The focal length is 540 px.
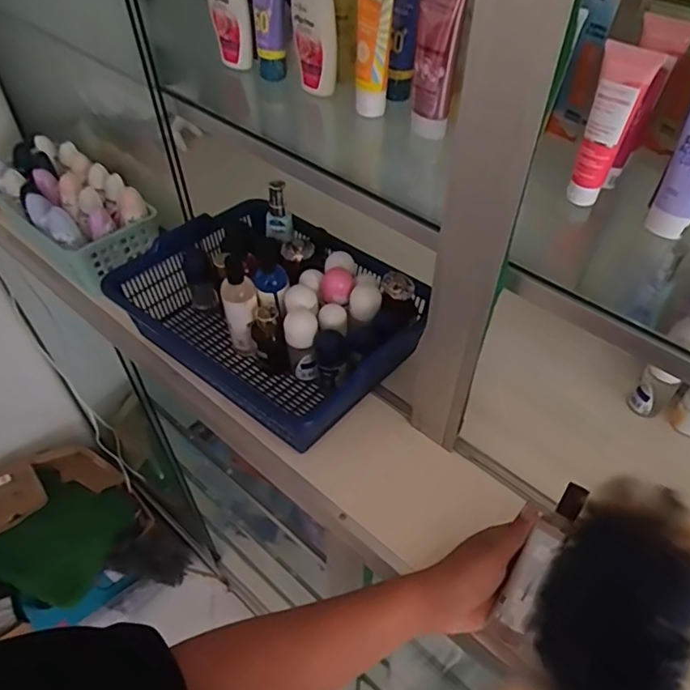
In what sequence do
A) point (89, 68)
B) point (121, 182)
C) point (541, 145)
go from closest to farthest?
point (541, 145) < point (121, 182) < point (89, 68)

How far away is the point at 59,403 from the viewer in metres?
1.376

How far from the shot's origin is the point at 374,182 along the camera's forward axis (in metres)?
0.690

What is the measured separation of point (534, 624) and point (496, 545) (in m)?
0.069

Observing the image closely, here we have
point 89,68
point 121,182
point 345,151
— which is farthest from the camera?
point 89,68

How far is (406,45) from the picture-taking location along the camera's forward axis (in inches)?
24.45

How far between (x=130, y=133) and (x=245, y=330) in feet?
1.778

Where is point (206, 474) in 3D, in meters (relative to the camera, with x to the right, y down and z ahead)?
(-0.361, 0.343, 1.415)

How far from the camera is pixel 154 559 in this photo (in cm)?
137.6

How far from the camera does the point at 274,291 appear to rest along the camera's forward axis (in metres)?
0.653

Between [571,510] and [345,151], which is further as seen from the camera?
[345,151]

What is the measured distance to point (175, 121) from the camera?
1074 mm

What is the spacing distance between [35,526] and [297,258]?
1129mm

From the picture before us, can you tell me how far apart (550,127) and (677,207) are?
0.189m

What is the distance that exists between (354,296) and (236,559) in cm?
99.0

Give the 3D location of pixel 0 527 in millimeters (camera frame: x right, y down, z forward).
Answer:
(-802, 429, 1272)

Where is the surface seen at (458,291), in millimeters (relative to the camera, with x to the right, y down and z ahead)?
(98, -44, 465)

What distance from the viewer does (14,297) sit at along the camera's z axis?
1.027 m

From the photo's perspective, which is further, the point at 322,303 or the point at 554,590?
the point at 322,303

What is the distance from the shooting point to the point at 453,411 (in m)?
0.561

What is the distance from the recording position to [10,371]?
1.210 meters

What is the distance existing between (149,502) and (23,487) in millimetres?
303

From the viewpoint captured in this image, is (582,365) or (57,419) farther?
(57,419)
